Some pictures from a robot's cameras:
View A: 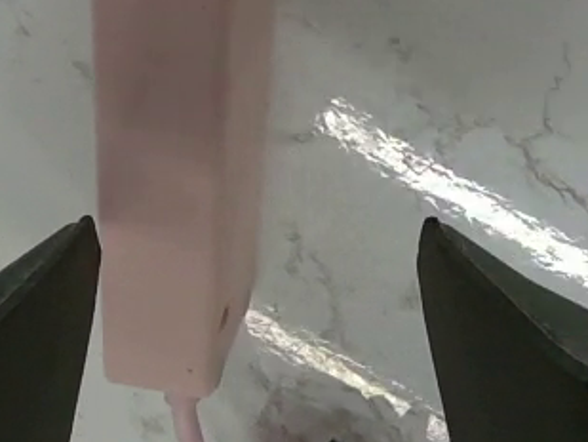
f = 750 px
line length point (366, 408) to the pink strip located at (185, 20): 13.7 centimetres
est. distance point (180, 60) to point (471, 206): 8.5 centimetres
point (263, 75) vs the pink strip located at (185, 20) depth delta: 4.1 centimetres
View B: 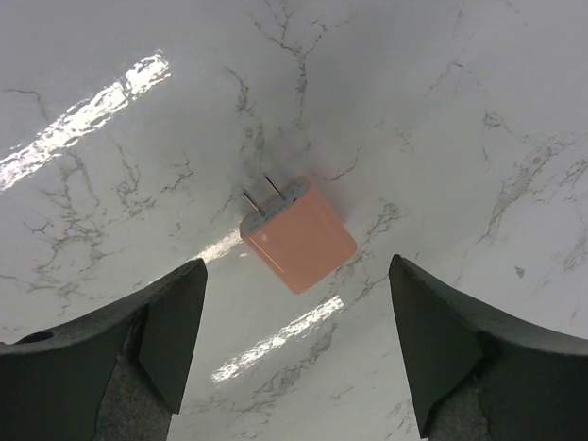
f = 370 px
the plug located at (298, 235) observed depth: 17.2 centimetres
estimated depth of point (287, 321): 22.4 centimetres
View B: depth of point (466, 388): 8.0 centimetres
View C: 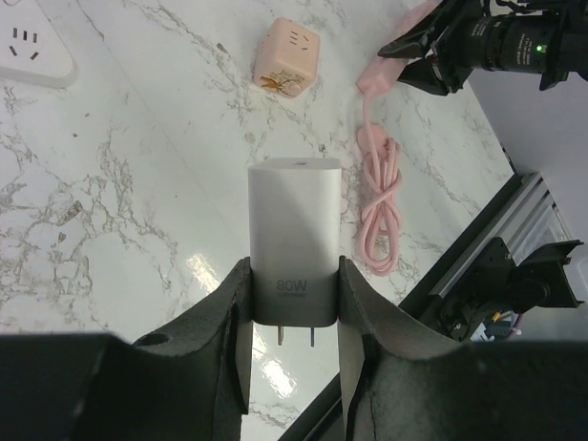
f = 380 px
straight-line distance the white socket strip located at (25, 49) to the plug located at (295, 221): 31.2 centimetres
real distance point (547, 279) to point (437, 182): 19.8 centimetres
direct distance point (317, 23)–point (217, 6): 13.9 centimetres
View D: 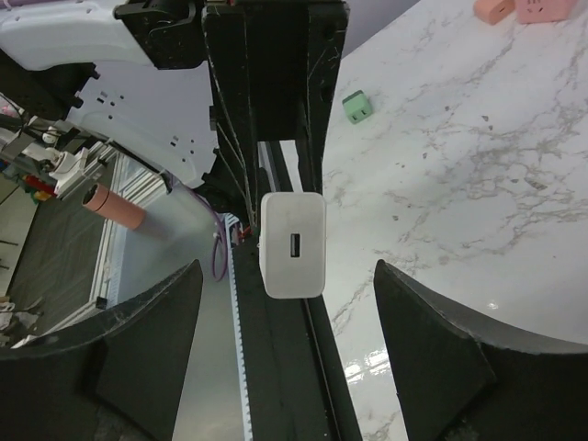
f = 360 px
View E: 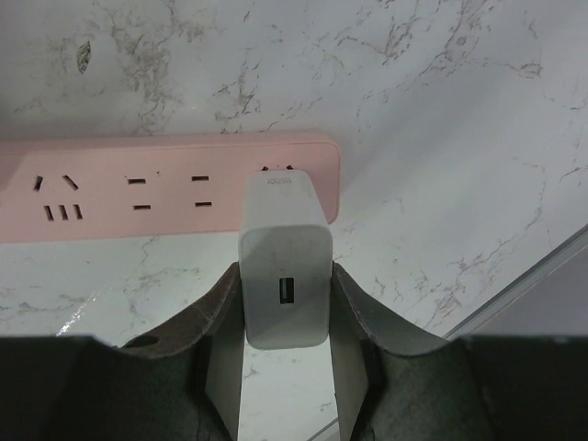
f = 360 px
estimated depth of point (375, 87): 17.9 centimetres
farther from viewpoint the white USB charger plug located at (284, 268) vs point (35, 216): point (35, 216)
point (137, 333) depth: 23.1 centimetres
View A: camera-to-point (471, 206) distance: 18.5 centimetres
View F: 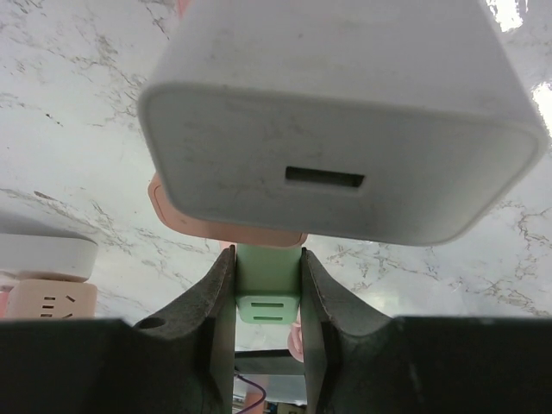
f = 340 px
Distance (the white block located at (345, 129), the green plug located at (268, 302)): 9.8 centimetres
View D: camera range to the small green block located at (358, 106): 61.5 centimetres
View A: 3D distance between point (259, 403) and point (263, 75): 11.0 centimetres
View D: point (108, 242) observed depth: 99.4 centimetres
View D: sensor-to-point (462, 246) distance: 42.9 centimetres
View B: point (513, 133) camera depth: 20.2 centimetres
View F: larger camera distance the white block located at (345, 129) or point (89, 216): point (89, 216)
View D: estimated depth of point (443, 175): 48.7 centimetres
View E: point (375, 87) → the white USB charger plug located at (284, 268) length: 11.0 centimetres
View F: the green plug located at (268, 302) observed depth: 13.0 centimetres
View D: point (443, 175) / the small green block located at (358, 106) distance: 20.9 centimetres
